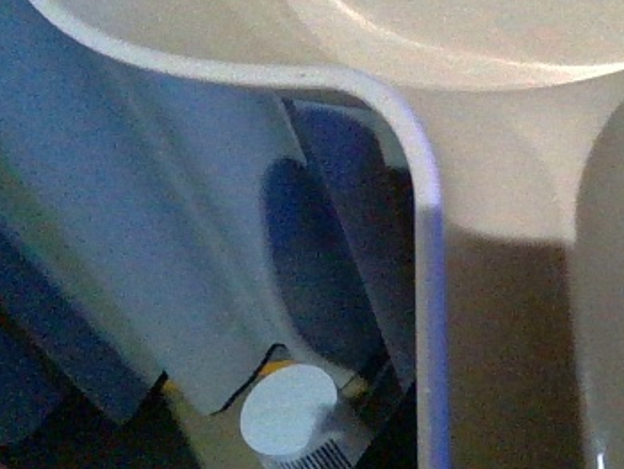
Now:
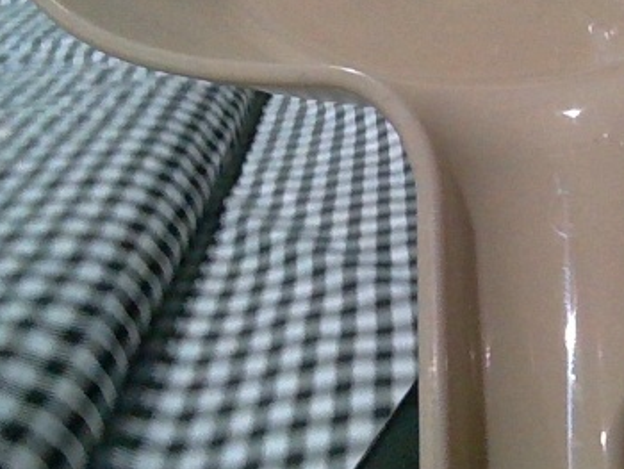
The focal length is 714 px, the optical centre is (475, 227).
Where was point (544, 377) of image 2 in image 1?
moved
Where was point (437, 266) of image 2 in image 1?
moved
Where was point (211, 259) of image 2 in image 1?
out of view
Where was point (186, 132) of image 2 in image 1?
out of view
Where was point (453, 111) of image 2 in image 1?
moved
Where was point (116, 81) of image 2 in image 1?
out of view
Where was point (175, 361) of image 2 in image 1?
out of view
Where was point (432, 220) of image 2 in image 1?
moved
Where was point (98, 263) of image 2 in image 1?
out of view
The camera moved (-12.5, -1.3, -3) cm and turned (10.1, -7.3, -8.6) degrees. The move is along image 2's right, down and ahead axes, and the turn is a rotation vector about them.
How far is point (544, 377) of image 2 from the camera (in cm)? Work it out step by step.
In image 1: it moved, so can't triangulate
Estimated depth ≈ 7.8 cm
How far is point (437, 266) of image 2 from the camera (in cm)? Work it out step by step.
In image 1: it moved, so can't triangulate
Estimated depth ≈ 7.7 cm
